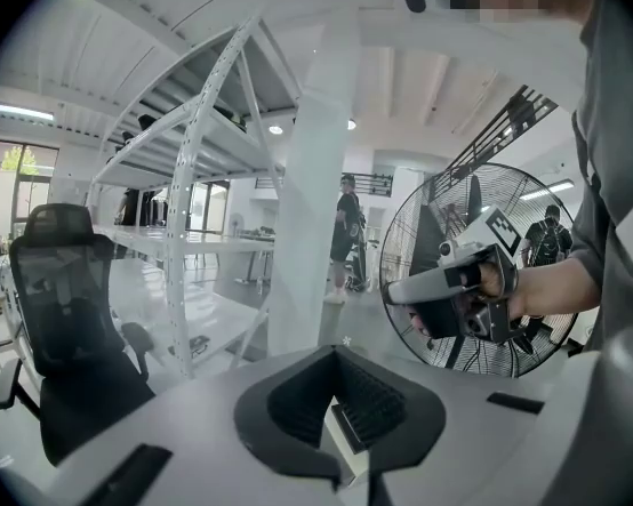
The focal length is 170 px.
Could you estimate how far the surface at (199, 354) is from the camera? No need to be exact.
0.53 metres
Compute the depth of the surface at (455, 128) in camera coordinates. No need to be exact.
3.72 metres
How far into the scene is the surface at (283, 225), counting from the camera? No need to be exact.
0.76 metres
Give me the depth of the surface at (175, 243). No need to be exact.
0.37 metres
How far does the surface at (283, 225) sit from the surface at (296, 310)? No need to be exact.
0.39 metres
